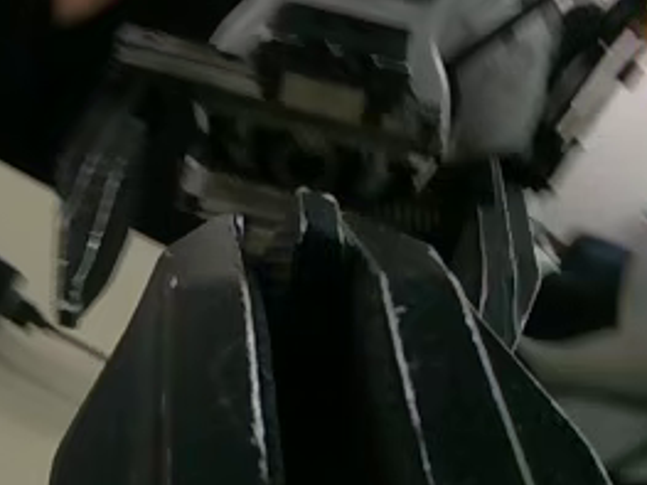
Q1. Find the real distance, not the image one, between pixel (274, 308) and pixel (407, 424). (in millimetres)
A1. 19 mm

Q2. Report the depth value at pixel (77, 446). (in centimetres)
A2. 6.7 cm

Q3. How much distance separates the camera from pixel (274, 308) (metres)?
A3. 0.080 m

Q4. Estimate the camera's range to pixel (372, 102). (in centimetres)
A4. 21.6 cm

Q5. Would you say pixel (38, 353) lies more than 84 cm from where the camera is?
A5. no

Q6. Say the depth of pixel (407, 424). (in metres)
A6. 0.065 m

